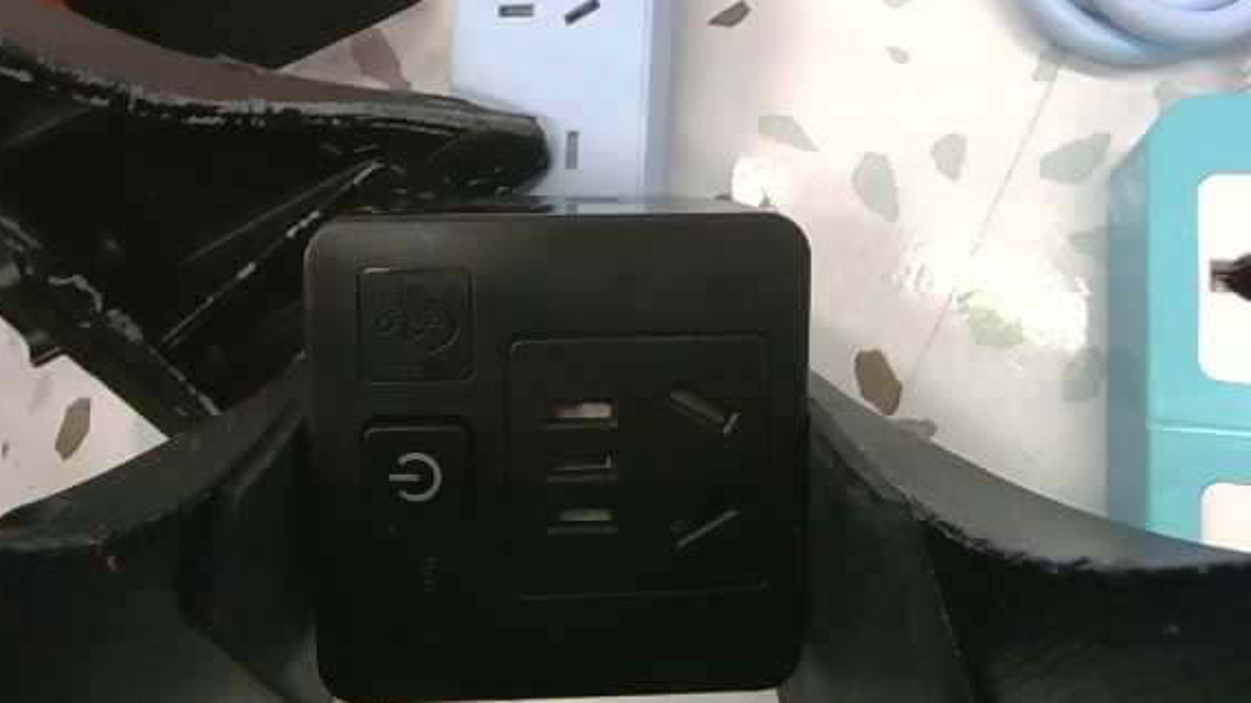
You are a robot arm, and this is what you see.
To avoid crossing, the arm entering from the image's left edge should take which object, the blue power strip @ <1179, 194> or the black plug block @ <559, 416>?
The black plug block.
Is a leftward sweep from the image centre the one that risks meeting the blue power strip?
No.
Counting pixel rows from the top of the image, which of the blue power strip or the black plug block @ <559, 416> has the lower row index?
The blue power strip.
